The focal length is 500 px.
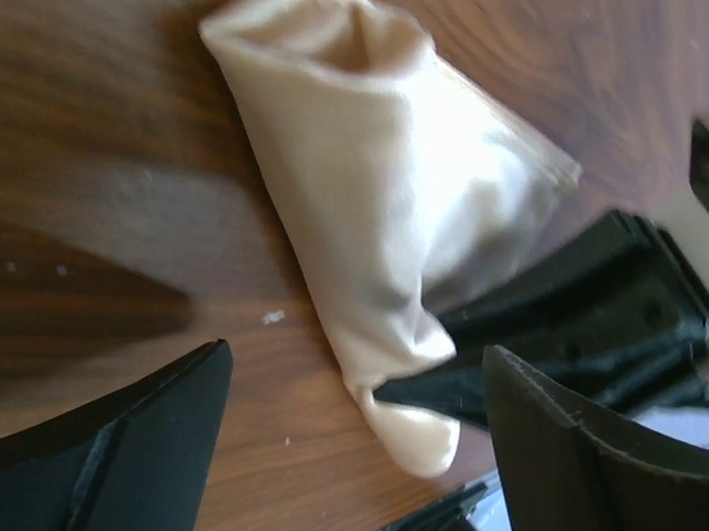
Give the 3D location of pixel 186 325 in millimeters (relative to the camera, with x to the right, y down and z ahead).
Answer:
(-51, 18, 155)

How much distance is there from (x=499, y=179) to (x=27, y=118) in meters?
0.180

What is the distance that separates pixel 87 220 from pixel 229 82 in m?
0.046

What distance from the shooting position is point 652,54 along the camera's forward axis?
249mm

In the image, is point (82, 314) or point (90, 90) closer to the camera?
point (90, 90)

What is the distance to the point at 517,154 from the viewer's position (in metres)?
0.222

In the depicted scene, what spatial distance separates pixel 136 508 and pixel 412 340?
0.107 metres

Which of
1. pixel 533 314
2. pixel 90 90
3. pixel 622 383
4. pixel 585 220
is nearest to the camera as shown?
pixel 90 90

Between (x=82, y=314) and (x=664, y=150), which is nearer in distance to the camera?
(x=82, y=314)

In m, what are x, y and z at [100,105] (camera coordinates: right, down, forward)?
(-0.052, -0.033, 0.105)

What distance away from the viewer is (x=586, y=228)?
20.2 centimetres

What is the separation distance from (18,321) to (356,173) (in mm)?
87

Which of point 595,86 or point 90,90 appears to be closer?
point 90,90

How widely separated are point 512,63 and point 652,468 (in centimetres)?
15.9

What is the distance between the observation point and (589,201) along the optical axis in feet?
1.021

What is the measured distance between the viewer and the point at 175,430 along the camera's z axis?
11.0cm

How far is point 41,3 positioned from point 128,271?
0.208 feet

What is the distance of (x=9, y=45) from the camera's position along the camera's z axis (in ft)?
0.298

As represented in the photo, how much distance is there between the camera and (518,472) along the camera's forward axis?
10.7 cm

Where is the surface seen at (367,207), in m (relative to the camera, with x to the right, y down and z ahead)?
(0.004, -0.015, 0.130)

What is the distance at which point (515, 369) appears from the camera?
116mm

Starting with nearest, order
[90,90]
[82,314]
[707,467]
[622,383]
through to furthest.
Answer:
[707,467]
[90,90]
[82,314]
[622,383]

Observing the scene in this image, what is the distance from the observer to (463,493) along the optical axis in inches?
23.20
